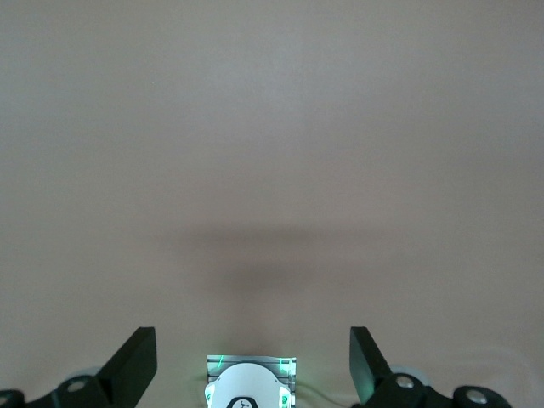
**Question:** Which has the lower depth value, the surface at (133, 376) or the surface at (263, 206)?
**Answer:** surface at (133, 376)

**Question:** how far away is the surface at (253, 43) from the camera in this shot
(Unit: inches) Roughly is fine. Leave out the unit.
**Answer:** 23

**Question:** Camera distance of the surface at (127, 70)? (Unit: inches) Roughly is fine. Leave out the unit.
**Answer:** 23

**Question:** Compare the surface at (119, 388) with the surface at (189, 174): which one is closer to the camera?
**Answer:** surface at (119, 388)

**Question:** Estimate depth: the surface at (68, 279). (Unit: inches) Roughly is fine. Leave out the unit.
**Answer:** 27

